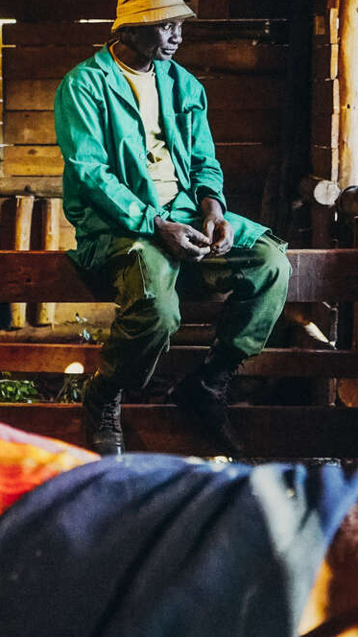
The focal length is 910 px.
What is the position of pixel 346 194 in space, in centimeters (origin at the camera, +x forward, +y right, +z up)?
(718, 132, 98)

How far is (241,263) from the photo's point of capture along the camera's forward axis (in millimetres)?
4282

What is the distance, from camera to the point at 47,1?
891cm

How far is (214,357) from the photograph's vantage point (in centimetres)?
451

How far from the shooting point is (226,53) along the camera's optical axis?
9.07m

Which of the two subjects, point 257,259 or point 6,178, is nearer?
point 257,259

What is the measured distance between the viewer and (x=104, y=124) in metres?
4.33

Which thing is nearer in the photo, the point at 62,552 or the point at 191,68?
the point at 62,552

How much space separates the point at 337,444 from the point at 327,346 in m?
2.44

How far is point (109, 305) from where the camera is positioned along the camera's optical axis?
9595 mm

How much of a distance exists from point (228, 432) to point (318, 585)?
363 centimetres

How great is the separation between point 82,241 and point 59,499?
3255 millimetres

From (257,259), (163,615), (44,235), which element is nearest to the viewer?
(163,615)

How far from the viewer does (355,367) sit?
5.16m

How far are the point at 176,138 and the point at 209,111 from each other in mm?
4690

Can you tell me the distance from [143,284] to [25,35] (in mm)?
5915

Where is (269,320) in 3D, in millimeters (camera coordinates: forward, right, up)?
(4340, 420, -5)

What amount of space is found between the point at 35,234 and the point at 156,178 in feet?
15.1

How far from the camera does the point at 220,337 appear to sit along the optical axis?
173 inches

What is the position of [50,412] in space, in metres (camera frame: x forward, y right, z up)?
(4.76, -0.66, -0.47)

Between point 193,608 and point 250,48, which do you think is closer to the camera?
point 193,608

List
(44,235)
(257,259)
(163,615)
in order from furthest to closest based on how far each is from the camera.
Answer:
(44,235), (257,259), (163,615)

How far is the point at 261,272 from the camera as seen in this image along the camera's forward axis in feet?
14.0
